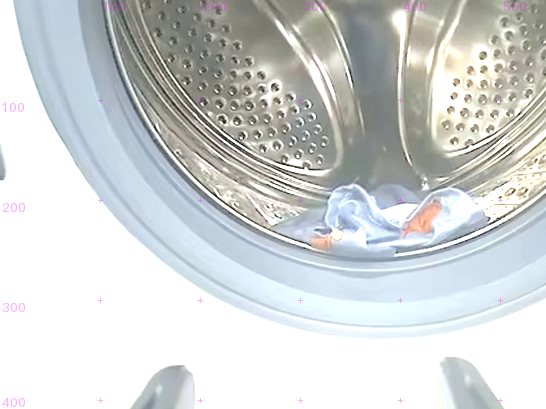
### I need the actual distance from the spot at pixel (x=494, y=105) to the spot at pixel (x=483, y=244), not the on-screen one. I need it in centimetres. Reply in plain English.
The spot at pixel (x=494, y=105) and the spot at pixel (x=483, y=244) sit about 29.8 cm from each other.

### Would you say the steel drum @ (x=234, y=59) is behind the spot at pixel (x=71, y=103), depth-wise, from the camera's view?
Yes

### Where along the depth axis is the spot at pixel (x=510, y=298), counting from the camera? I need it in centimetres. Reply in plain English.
From the lens, the spot at pixel (x=510, y=298) is about 33.0 cm away.

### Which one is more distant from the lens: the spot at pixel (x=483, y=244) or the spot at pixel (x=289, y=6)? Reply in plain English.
Measured from the camera, the farther of the spot at pixel (x=483, y=244) and the spot at pixel (x=289, y=6) is the spot at pixel (x=289, y=6).

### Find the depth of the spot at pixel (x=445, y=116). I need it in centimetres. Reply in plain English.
From the lens, the spot at pixel (x=445, y=116) is about 60.9 cm away.

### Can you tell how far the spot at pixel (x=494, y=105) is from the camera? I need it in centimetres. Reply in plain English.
From the viewpoint of this photo, the spot at pixel (x=494, y=105) is 60.4 cm away.

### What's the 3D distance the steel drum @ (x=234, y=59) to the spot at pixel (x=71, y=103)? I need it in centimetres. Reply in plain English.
The distance from the steel drum @ (x=234, y=59) to the spot at pixel (x=71, y=103) is 32.2 cm.

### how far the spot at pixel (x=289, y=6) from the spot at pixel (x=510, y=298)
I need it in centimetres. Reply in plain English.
A straight line from the spot at pixel (x=289, y=6) to the spot at pixel (x=510, y=298) would be 34.7 cm long.

